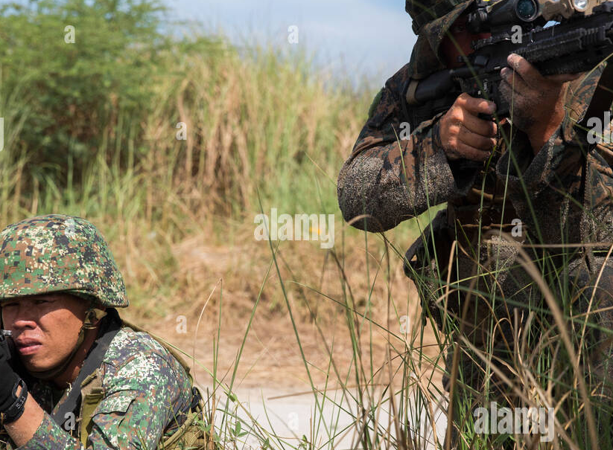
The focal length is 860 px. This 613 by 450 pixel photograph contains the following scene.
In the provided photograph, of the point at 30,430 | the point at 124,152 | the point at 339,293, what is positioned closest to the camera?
the point at 30,430

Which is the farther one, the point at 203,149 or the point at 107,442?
the point at 203,149

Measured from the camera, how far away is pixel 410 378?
2.05m

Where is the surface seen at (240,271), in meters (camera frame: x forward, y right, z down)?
(7.61, -0.58, 0.42)

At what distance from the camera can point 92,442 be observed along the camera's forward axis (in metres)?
2.56

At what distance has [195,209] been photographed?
8899 mm

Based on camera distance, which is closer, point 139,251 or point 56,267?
point 56,267

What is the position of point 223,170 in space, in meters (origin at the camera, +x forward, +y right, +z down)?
(9.06, -0.87, -0.57)

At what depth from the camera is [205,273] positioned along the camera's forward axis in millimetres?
7636

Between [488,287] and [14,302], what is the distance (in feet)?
5.06

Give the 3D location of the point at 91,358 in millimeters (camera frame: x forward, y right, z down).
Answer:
(2809, -708, 441)

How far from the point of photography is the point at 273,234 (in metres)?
7.59

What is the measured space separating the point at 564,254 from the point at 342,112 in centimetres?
757

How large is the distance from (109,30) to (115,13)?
255mm

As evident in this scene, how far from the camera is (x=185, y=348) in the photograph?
260 inches

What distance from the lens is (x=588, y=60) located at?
2.30 metres

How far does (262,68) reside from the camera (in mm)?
9872

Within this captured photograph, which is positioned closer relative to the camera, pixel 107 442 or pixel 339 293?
pixel 107 442

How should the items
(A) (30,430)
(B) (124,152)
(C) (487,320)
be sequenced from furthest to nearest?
(B) (124,152), (C) (487,320), (A) (30,430)

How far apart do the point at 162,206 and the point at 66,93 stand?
1482mm

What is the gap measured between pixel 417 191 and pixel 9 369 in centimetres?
145

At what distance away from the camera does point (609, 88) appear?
8.23 feet

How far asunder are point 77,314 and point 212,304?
4410 millimetres
